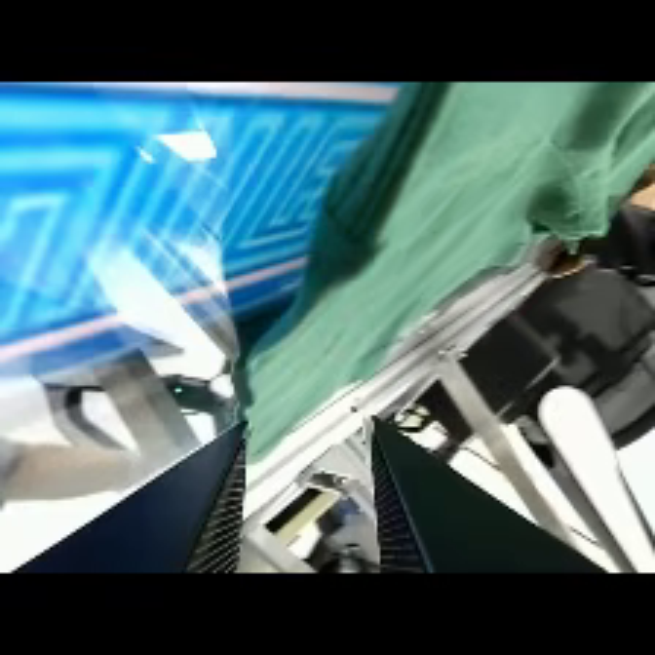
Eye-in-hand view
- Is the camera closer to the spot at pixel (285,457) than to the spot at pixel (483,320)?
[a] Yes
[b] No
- [a] Yes
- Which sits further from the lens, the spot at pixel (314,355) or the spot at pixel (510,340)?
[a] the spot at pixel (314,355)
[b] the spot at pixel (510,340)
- [b] the spot at pixel (510,340)
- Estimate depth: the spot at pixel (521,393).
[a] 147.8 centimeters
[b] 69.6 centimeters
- [b] 69.6 centimeters
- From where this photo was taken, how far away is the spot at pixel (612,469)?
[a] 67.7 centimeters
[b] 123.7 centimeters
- [a] 67.7 centimeters
